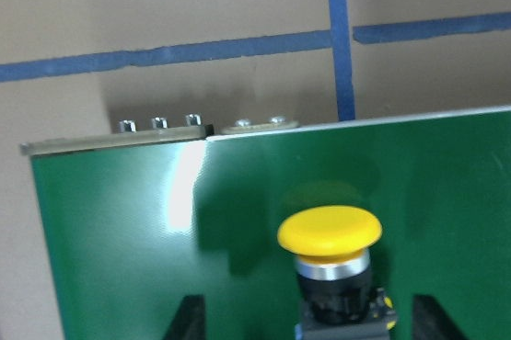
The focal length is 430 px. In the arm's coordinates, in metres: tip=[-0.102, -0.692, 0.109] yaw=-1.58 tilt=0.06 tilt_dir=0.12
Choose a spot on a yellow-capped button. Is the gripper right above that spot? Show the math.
Yellow-capped button: pixel (329, 232)
Where the gripper would land: (312, 300)
Offset right in the picture ≈ 0.007 m
Offset up in the picture ≈ 0.027 m
Picture right, in the arm's axes = (cos(yaw), sin(yaw)) = (cos(-1.58), sin(-1.58)) = (-0.009, -1.000)
Picture up, in the arm's axes = (-sin(yaw), cos(yaw)) = (1.000, -0.009)
Move = offset right × picture right + offset up × picture up = 0.007 × (-0.009, -1.000) + 0.027 × (1.000, -0.009) = (0.027, -0.007) m
Target = tip + move = (-0.102, -0.692) + (0.027, -0.007) = (-0.075, -0.699) m
Distance to move = √(0.027² + (-0.007)²) = 0.028 m
Lined up (within 0.02 m)? 0.028 ≥ 0.02, so no
